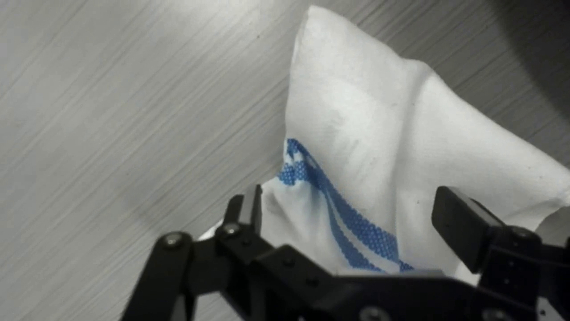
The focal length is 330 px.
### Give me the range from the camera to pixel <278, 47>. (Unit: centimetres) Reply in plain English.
Pixel <278, 47> sits 17.0 cm from the camera.

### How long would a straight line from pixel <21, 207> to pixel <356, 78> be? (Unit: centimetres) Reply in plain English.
Between pixel <21, 207> and pixel <356, 78>, the distance is 21.7 cm.

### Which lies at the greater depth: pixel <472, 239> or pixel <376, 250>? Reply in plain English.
Between pixel <472, 239> and pixel <376, 250>, the object deeper in the scene is pixel <376, 250>.

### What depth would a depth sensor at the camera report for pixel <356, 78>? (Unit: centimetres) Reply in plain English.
From where the picture was taken, pixel <356, 78> is about 13.8 cm away.

